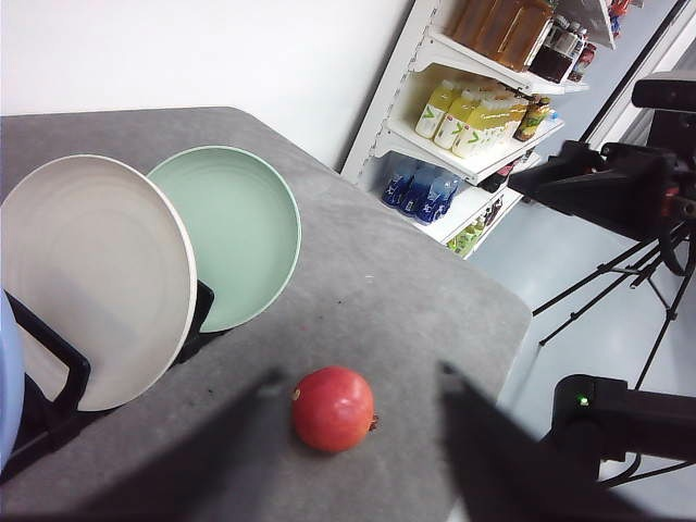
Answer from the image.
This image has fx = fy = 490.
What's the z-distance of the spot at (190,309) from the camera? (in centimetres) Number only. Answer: 37.7
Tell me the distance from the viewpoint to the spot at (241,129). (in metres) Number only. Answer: 1.054
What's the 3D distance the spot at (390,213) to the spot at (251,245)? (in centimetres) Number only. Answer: 52.6
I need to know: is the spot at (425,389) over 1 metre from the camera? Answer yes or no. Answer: no
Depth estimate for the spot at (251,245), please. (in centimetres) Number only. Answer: 54.3
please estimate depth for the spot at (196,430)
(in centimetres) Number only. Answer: 45.3
